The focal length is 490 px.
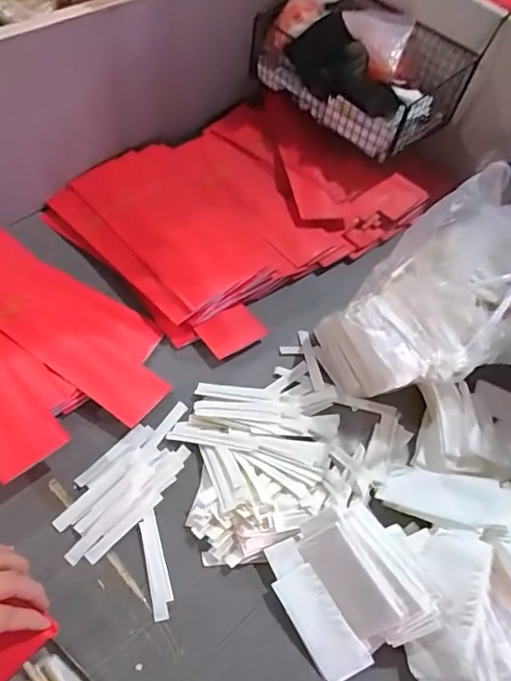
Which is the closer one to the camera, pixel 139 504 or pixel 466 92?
pixel 139 504

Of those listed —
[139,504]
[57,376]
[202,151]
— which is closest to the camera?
[139,504]

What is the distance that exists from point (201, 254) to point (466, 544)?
1.368ft

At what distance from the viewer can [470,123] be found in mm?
806

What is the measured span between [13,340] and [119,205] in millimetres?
248

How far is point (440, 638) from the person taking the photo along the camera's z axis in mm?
406

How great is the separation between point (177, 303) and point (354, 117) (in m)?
0.375

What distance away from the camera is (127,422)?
49.7 centimetres

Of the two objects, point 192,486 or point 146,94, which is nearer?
point 192,486

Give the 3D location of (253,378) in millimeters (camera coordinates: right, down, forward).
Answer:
(-5, 48, 568)

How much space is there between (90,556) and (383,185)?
63.2 centimetres

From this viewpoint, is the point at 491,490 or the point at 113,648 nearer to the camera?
the point at 113,648

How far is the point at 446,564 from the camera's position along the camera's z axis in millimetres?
434

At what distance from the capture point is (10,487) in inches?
17.26

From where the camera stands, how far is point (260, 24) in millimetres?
793

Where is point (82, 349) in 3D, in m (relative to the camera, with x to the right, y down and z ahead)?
(-0.196, 0.012, 0.537)

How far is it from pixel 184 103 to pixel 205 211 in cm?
20.6

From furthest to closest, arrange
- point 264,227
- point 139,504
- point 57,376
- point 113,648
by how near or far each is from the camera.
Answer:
point 264,227, point 57,376, point 139,504, point 113,648

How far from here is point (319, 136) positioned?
0.811m

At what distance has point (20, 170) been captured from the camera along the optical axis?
0.635m

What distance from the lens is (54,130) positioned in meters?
0.645

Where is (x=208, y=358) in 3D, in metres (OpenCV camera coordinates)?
(-0.058, 0.024, 0.578)

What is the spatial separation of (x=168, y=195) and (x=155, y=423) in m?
0.315
